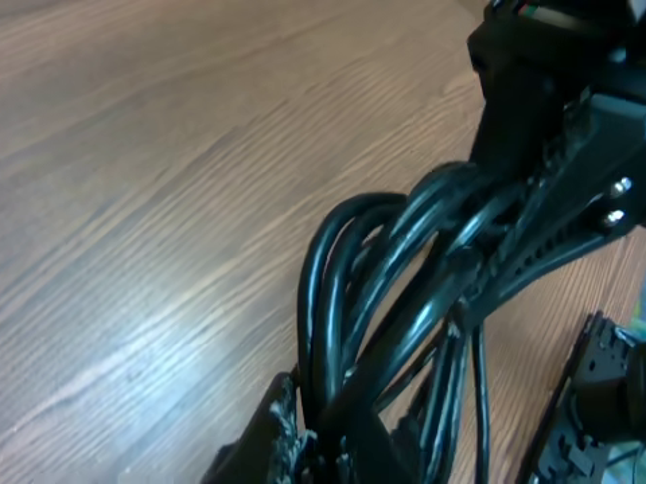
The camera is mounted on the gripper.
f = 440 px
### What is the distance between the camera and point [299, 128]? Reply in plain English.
Relative to the camera, point [299, 128] sits at a depth of 564mm.

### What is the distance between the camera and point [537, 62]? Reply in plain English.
Relative to the camera, point [537, 62] sits at a depth of 137mm.

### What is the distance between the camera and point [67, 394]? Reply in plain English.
Relative to the camera, point [67, 394] sits at a depth of 350mm.

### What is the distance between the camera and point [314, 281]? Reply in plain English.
Relative to the camera, point [314, 281] sits at a depth of 99mm.

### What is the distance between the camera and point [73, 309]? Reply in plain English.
Relative to the camera, point [73, 309] sits at a depth of 380mm.

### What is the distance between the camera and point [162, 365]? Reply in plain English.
Relative to the camera, point [162, 365] sits at a depth of 383mm.

